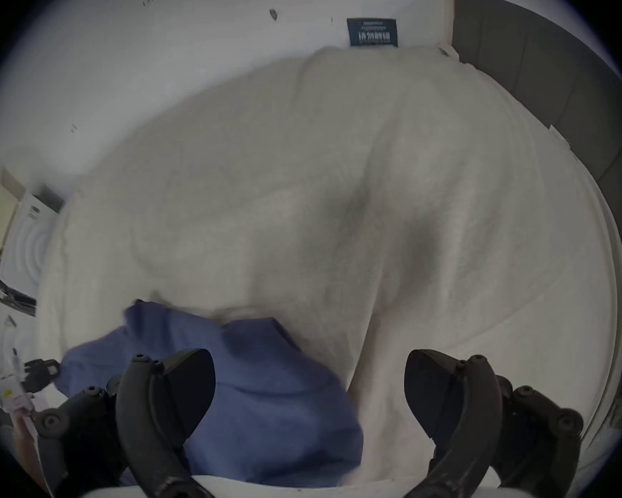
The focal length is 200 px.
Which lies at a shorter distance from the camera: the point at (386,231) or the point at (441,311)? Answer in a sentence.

Between the point at (386,231) and the point at (441,311), the one closer to the camera is the point at (441,311).

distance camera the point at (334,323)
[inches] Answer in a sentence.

The photo places the point at (334,323) at a depth of 5.5 inches.

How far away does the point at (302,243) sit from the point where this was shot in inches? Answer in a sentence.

In this image, the depth of the point at (302,243) is roughly 6.7 inches.

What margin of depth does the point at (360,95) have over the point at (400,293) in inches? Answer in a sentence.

The range offset of the point at (360,95) beyond the point at (400,293) is 4.7 inches.

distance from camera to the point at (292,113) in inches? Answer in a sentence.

Relative to the camera, the point at (292,113) sits at a depth of 10.3 inches.

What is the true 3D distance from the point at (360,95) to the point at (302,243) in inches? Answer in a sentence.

The distance of the point at (360,95) from the point at (302,243) is about 10.5 inches.

